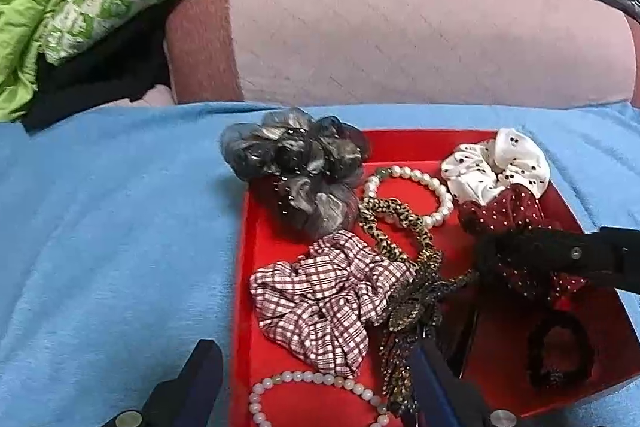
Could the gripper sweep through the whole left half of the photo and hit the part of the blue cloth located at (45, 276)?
Yes
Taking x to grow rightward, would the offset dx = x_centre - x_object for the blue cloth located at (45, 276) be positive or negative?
Positive
